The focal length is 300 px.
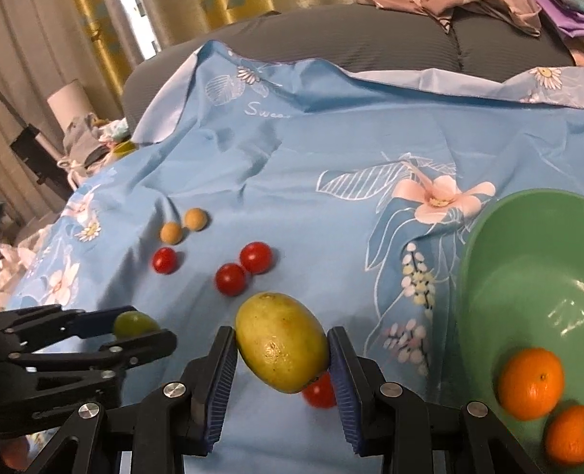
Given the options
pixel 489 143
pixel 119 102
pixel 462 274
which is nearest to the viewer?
pixel 462 274

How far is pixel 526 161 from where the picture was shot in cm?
27.8

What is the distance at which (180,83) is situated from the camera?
1.749 ft

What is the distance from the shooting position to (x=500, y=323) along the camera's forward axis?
169 millimetres

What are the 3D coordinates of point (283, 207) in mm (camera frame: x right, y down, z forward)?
(-9, -31, 310)

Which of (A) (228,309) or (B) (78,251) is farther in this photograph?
(B) (78,251)

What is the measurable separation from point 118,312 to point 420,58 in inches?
22.98

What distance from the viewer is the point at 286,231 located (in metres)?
0.30

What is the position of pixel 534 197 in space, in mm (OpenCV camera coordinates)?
(171, -32, 156)

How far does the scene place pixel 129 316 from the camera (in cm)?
17.2

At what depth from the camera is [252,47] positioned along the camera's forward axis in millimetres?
488

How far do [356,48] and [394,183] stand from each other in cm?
35.1

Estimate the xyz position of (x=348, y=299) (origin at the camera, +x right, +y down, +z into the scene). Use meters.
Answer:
(0.045, 0.048, 0.226)

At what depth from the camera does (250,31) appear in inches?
19.53

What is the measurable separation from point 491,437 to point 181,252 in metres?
0.32

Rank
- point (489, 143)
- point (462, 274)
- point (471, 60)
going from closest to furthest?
point (462, 274) < point (489, 143) < point (471, 60)

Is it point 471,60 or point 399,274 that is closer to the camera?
point 399,274

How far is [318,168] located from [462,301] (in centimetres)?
24.8

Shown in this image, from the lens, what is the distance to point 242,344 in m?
0.11

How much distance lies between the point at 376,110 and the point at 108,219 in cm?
46.6

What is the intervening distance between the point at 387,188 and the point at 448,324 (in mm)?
150

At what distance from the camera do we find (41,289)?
0.32m

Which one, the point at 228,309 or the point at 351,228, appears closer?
the point at 228,309
